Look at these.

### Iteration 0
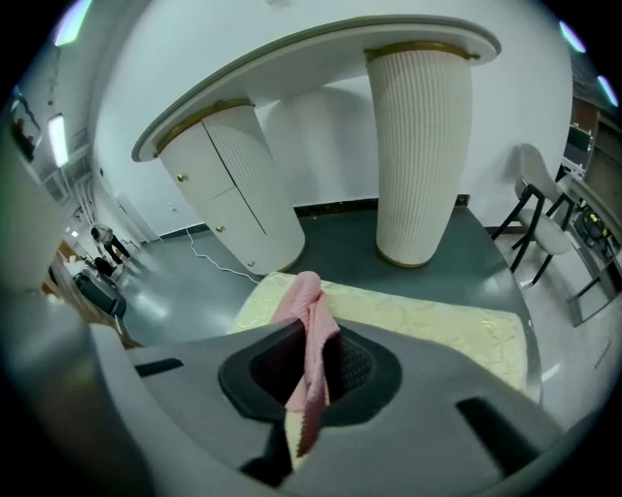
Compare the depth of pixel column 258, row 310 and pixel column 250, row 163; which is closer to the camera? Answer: Pixel column 258, row 310.
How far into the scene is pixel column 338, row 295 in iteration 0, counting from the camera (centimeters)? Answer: 15.4 cm.

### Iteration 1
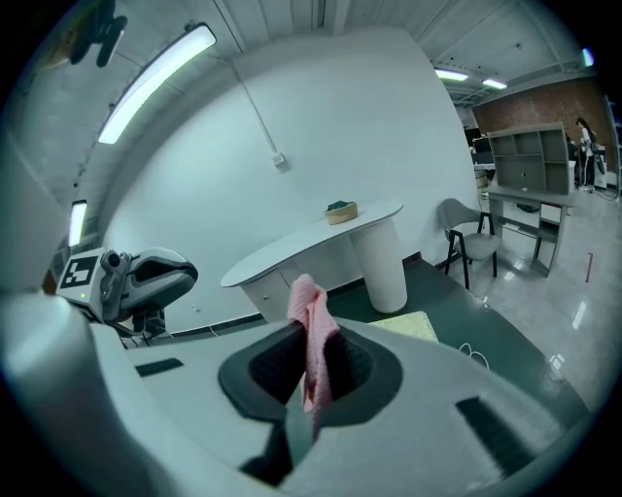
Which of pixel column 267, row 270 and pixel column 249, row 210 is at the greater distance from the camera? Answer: Pixel column 249, row 210.
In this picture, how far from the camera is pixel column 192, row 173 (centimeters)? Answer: 104.4 cm.
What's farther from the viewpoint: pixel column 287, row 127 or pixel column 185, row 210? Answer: Pixel column 185, row 210.
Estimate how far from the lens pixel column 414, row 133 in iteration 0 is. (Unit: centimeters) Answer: 25.7 cm.
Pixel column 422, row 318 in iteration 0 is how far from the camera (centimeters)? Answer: 10.8 cm.
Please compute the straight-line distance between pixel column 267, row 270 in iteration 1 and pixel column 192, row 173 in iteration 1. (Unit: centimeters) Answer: 122.9 cm.
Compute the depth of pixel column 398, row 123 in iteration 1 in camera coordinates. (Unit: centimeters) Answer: 92.6 cm.
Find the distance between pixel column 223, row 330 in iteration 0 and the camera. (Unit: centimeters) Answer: 60.3 cm.
